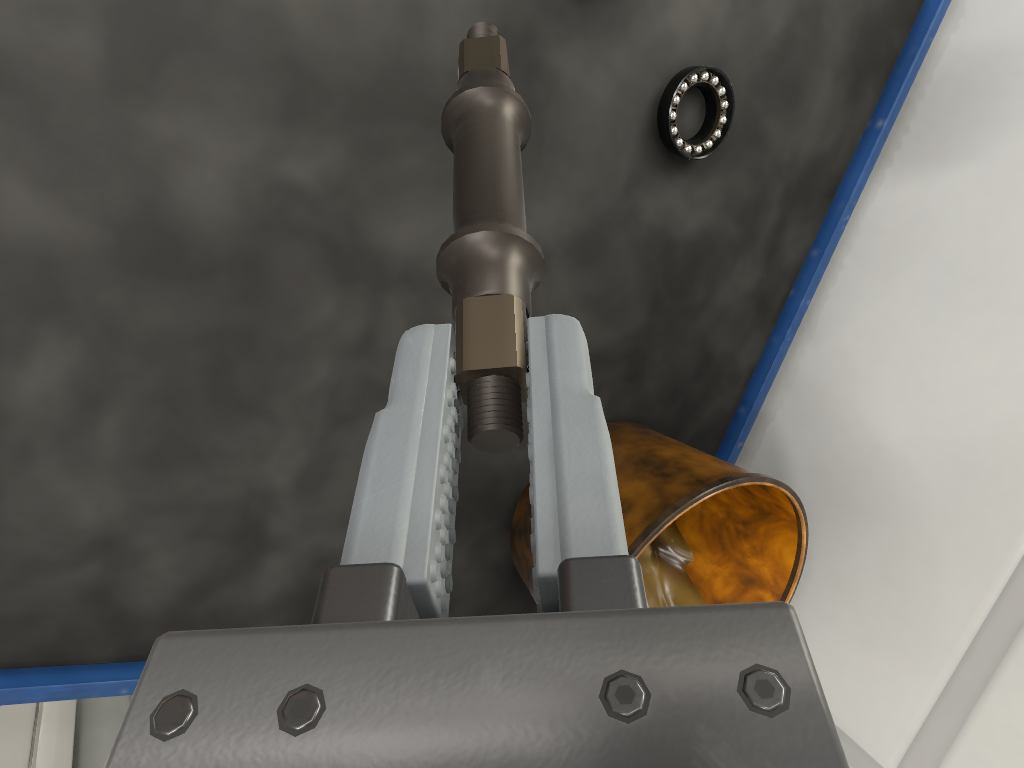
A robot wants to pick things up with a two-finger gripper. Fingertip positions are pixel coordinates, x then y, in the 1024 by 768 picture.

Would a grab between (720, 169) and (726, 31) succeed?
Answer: No

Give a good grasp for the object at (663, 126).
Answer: [[680, 181], [699, 39]]

